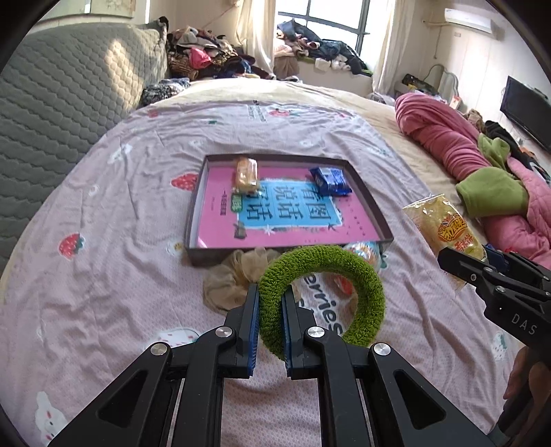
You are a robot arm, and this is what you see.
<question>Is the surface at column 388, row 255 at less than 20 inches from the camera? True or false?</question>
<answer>true</answer>
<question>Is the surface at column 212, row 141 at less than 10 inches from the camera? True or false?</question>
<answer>false</answer>
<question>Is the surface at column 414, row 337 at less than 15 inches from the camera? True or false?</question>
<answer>true</answer>
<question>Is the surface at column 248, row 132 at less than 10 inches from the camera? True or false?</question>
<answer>false</answer>
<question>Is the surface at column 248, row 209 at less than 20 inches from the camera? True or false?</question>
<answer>true</answer>
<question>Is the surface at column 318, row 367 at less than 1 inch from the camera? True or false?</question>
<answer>false</answer>
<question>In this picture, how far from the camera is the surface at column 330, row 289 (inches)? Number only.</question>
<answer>10.4</answer>
